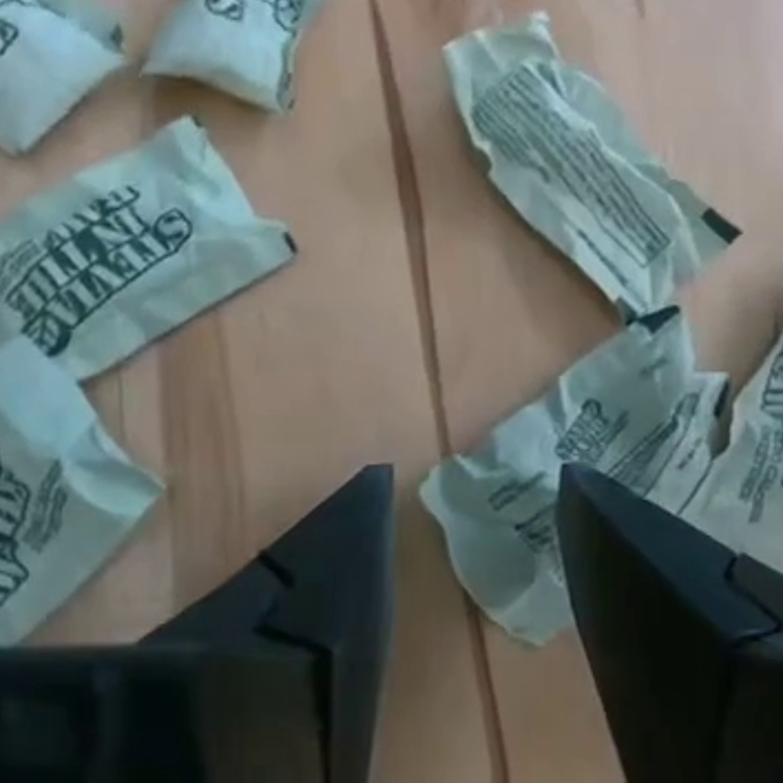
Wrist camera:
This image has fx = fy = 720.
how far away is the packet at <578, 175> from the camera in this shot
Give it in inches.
4.9
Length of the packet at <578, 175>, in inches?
2.3
